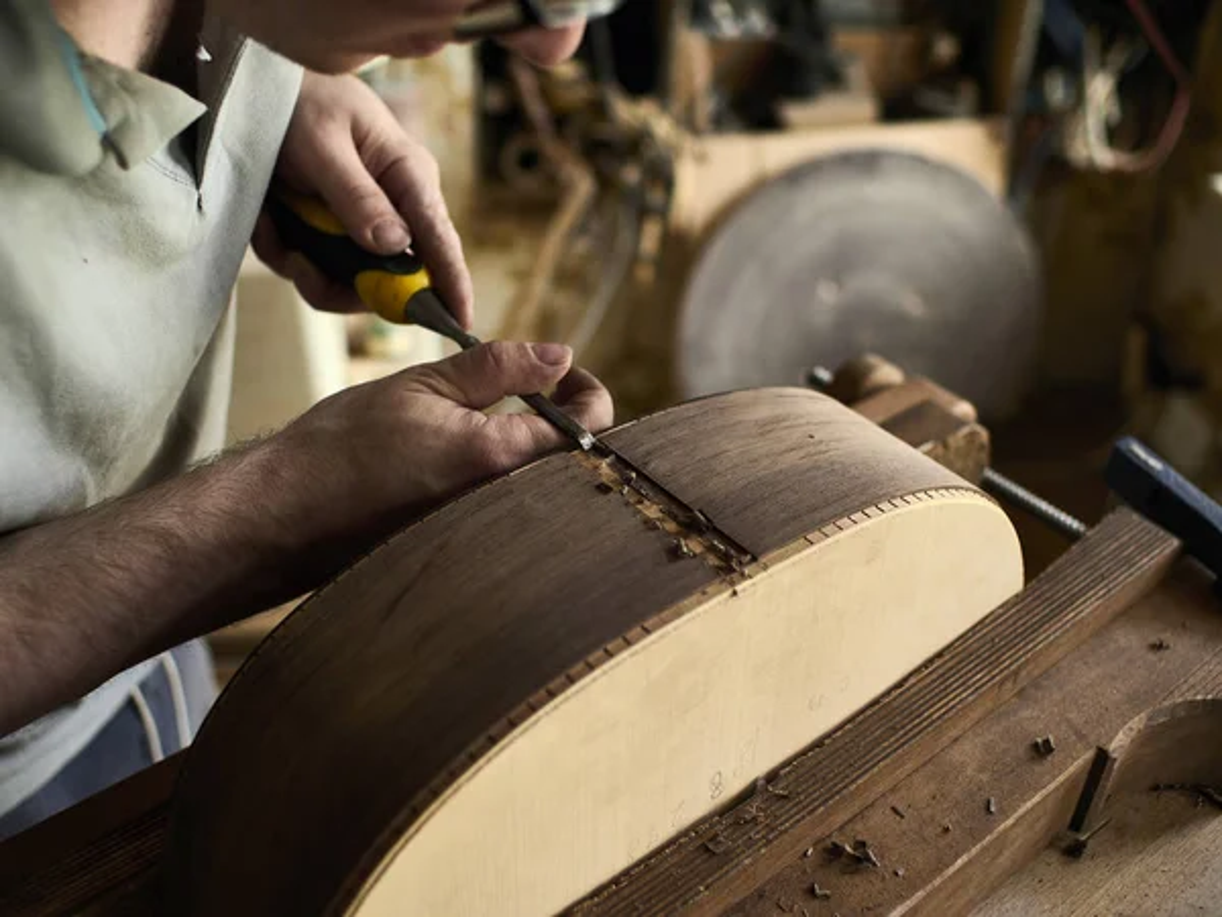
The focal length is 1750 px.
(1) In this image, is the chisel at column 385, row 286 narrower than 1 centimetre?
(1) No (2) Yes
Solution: 1
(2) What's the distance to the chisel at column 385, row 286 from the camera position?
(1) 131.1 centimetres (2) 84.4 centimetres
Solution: 2
